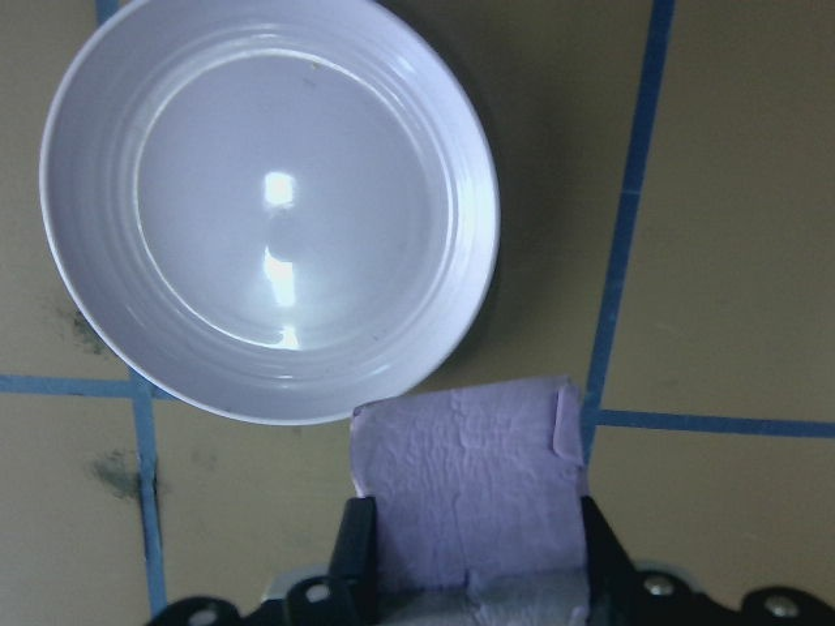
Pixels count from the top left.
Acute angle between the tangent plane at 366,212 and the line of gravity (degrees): 89
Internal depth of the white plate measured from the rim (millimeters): 23
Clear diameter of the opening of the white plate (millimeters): 189
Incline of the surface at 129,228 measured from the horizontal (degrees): 27
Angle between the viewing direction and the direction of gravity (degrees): 19
